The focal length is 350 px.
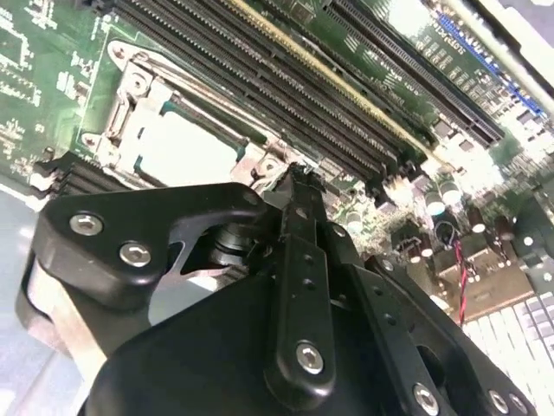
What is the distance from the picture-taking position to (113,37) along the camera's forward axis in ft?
0.464

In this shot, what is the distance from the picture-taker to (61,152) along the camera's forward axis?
188 mm

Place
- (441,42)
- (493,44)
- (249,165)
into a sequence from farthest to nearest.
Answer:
(249,165) → (441,42) → (493,44)

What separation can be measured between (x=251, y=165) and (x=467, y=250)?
0.123 metres

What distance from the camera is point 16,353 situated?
164mm

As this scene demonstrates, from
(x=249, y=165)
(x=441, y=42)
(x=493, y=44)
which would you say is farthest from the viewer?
(x=249, y=165)

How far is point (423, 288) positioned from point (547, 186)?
77mm

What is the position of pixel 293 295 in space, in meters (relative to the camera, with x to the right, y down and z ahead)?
(0.004, 0.020, 0.076)

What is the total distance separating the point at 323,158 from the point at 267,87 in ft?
0.144

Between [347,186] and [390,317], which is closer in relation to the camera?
[390,317]

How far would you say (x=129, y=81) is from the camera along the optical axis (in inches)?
5.81

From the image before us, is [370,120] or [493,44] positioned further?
[370,120]

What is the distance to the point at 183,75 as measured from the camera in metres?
0.146

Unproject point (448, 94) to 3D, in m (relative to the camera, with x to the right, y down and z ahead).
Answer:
(0.065, -0.042, 0.128)

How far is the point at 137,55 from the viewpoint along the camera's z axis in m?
0.142

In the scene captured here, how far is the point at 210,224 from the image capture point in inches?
3.83

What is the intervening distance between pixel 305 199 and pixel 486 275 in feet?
0.400

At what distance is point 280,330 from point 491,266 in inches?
6.31

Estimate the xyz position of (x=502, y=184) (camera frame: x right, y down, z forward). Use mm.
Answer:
(109, -11, 163)

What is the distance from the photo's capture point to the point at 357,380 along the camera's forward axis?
69mm

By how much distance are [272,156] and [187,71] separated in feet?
0.173

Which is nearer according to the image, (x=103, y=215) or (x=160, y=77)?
(x=103, y=215)

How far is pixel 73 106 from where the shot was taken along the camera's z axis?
167 mm
